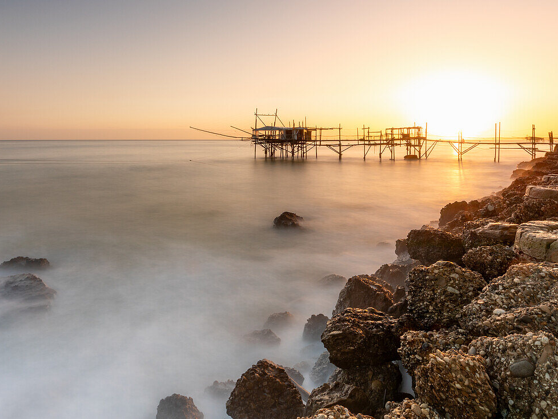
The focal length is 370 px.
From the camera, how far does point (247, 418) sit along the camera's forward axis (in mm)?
3896

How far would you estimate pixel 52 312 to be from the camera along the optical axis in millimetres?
7330

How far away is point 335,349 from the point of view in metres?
3.49

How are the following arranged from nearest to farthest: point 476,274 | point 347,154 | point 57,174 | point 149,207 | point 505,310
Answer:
point 505,310
point 476,274
point 149,207
point 57,174
point 347,154

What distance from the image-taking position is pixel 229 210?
18121 mm

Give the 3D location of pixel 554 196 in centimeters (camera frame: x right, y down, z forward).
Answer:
(451, -21, 586)

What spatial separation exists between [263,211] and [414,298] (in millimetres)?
14240

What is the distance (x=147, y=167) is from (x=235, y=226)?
32.0 metres

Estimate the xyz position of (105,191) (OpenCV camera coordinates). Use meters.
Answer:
(-11.16, -1.14, 23.90)

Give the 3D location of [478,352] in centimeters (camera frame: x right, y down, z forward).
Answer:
(136, 97, 245)

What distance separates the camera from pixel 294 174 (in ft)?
113

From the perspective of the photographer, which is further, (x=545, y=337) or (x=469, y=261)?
(x=469, y=261)

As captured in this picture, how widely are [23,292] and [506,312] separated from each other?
8590mm

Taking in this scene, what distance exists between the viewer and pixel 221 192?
2393 cm

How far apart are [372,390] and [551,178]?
7.88m

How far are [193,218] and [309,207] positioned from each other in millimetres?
5788

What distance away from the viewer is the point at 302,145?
186 feet

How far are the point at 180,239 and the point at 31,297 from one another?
5.60 m

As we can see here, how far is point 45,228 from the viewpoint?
1425 centimetres

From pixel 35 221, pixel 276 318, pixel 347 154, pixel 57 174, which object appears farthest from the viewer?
pixel 347 154

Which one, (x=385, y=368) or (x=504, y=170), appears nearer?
(x=385, y=368)

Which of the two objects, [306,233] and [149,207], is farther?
[149,207]

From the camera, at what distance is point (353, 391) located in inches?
126
